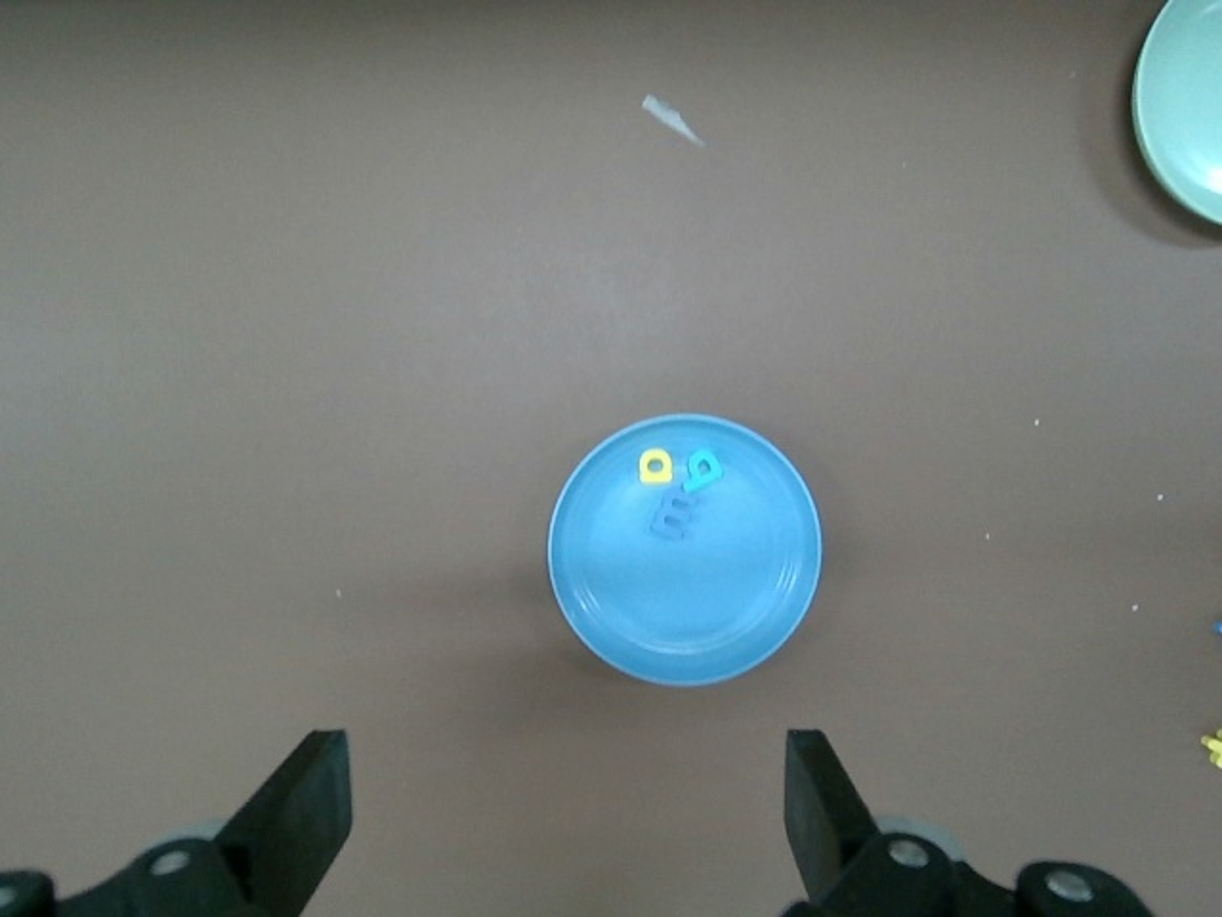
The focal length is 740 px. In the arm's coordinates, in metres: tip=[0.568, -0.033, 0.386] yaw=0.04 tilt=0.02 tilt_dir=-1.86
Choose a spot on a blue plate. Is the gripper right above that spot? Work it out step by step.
Blue plate: at (684, 543)
Where the gripper would land: (606, 497)
Error right in the image ≈ 0.058 m
Error up in the image ≈ -0.035 m
Image right, in the arm's axes = (cos(yaw), sin(yaw)) = (cos(0.04), sin(0.04)) = (0.999, 0.040)
Image up, in the arm's axes = (-sin(yaw), cos(yaw)) = (-0.040, 0.999)
Move = error right × image right + error up × image up = 0.058 × (0.999, 0.040) + (-0.035) × (-0.040, 0.999) = (0.059, -0.033) m
Goal = tip + move = (0.568, -0.033) + (0.059, -0.033) = (0.627, -0.066) m
Length of the move = √(0.059² + (-0.033)²) = 0.068 m
Lined up (within 0.02 m)? 0.068 ≥ 0.02, so no
